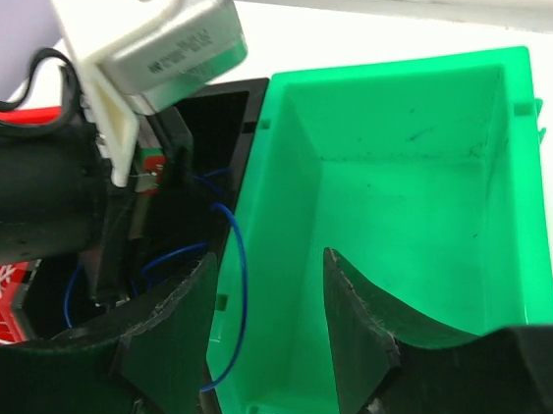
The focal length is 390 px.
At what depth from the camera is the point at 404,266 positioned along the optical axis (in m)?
0.211

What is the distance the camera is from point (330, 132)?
23.1cm

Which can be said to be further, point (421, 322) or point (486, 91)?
point (486, 91)

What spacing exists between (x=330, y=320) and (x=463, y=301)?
10.6cm

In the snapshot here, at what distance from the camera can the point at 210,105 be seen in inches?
9.11

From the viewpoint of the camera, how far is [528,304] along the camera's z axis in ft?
0.395

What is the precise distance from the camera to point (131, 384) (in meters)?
0.064

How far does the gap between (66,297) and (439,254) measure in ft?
0.669

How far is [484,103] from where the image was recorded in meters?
0.191

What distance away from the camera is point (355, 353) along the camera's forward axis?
7.9cm

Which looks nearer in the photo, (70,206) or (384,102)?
(70,206)

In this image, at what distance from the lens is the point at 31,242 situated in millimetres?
146

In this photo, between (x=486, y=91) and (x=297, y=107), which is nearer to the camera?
(x=486, y=91)

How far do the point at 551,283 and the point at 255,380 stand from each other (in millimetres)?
120

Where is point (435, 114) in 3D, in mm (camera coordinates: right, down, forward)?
(85, -49, 205)

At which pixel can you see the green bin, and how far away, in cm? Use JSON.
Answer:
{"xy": [409, 168], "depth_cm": 23.6}

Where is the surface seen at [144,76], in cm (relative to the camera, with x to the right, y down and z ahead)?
(-3.8, -3.7, 11.1)

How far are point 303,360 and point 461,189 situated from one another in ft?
0.425
